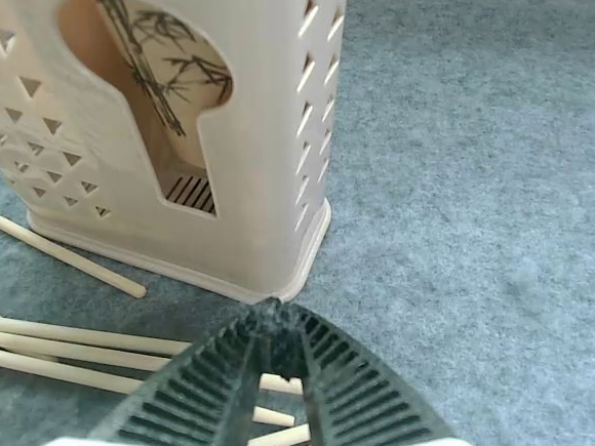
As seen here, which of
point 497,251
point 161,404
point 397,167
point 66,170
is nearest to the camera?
point 161,404

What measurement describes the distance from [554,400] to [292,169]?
13.8 centimetres

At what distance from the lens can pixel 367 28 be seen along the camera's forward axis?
0.35 m

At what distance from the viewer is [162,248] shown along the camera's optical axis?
0.20 metres

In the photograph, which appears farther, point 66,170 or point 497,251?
point 497,251

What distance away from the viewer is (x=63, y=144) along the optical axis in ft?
0.53

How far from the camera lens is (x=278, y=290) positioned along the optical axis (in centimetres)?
20.1

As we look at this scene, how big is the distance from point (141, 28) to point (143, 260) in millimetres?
123

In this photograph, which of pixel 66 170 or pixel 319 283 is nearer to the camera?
pixel 66 170

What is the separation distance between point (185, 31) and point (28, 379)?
0.15 metres

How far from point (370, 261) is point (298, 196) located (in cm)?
7.1

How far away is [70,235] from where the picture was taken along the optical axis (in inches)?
8.63

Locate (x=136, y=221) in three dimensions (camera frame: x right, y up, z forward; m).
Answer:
(-0.064, 0.000, 0.188)

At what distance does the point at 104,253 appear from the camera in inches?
8.55

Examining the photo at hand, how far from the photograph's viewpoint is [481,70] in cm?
31.4

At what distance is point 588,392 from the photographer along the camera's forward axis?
0.18m

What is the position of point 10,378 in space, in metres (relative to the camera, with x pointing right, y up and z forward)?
(-0.112, -0.061, 0.185)

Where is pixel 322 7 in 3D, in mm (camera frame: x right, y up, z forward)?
(7, 58, 125)

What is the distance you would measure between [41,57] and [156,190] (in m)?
0.05

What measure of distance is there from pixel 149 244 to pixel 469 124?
0.649ft

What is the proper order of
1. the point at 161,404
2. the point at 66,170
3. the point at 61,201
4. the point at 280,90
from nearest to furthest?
the point at 161,404 < the point at 280,90 < the point at 66,170 < the point at 61,201

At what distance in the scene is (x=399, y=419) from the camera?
0.08 metres
